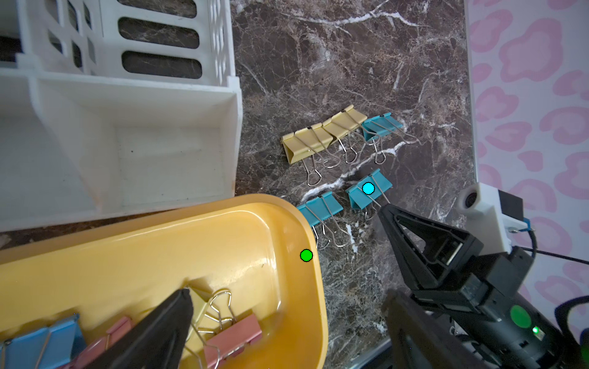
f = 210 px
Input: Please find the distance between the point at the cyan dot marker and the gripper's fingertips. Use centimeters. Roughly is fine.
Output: 20
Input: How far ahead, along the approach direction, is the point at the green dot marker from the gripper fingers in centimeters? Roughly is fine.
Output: 6
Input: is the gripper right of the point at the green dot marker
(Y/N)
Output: N
